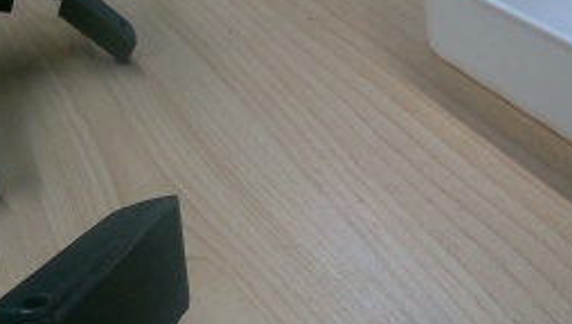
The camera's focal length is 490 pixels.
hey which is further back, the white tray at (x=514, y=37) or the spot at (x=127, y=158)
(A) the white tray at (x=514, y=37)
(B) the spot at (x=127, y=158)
(B) the spot at (x=127, y=158)
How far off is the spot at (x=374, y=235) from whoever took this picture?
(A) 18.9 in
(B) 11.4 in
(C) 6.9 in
(C) 6.9 in
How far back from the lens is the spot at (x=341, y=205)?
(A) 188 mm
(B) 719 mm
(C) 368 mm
(A) 188 mm
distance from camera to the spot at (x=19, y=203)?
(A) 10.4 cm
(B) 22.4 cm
(B) 22.4 cm
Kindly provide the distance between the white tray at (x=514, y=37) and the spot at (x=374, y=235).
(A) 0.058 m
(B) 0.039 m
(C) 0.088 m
(C) 0.088 m
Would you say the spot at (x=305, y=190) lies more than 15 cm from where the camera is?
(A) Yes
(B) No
(A) Yes
